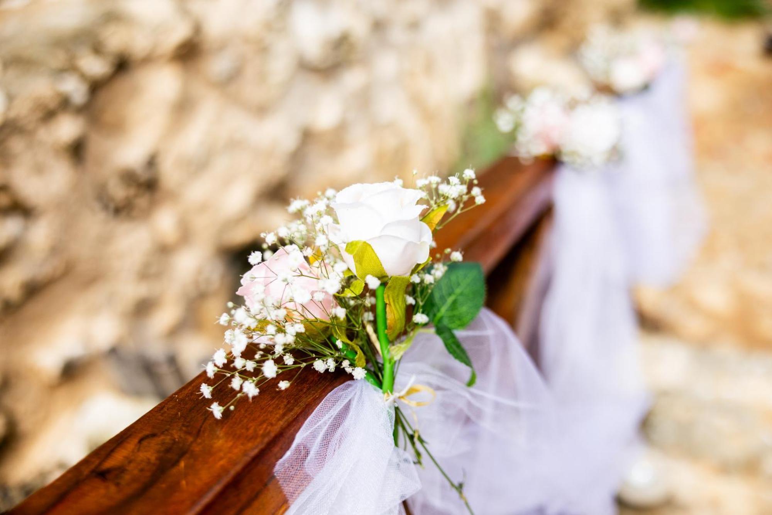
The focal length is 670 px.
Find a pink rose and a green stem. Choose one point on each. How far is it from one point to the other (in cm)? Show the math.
Pink rose: at (285, 290), depth: about 43.0 cm
Green stem: at (383, 339), depth: about 44.3 cm
Offset in the image plane: about 7.2 cm
Depth offset = 44.3 - 43.0 = 1.3 cm
Distance = sqrt(offset in the image plane^2 + depth offset^2) = sqrt(7.2^2 + 1.3^2) = 7.3 cm
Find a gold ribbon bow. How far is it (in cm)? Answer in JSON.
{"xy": [409, 393], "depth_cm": 46.9}
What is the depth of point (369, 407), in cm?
43.7
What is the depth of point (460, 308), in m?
0.49
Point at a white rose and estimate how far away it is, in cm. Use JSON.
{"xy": [382, 225], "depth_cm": 40.2}
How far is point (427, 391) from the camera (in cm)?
50.4
